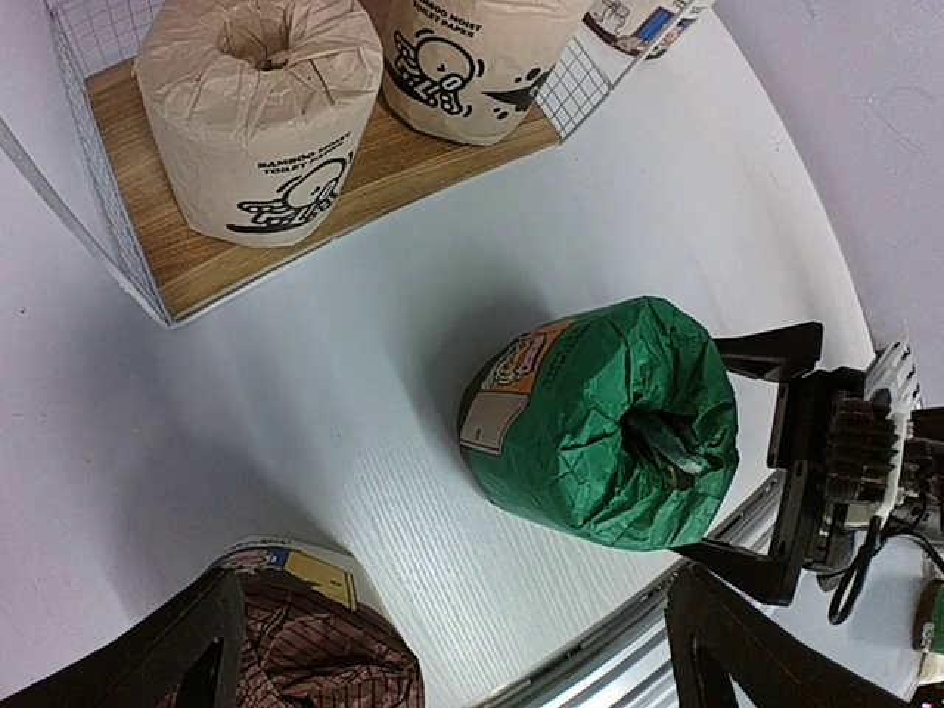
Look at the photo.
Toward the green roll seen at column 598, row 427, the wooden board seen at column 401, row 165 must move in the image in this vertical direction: down.
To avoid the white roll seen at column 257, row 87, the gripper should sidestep right.
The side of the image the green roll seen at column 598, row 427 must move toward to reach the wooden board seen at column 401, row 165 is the left.
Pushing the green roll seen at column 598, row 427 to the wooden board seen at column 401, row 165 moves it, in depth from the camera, farther
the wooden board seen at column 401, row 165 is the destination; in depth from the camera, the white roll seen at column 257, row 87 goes farther
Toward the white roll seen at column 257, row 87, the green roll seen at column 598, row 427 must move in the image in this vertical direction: up.
